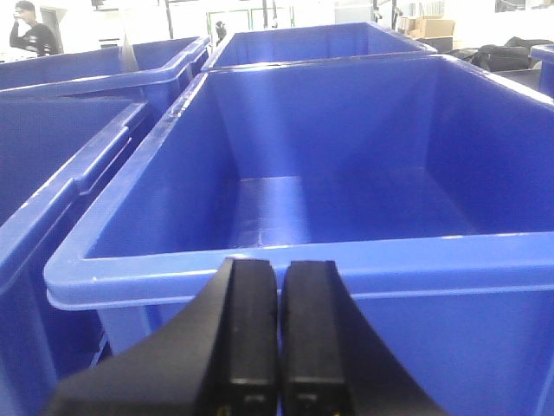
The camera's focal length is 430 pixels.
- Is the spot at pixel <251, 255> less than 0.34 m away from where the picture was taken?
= yes
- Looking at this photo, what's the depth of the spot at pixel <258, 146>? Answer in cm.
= 64.1
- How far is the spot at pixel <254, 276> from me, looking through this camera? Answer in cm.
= 10.6
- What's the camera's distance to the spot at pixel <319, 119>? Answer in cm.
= 62.5
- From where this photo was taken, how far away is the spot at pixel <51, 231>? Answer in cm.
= 26.2
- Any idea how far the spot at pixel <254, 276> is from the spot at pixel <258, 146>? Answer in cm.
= 54.2
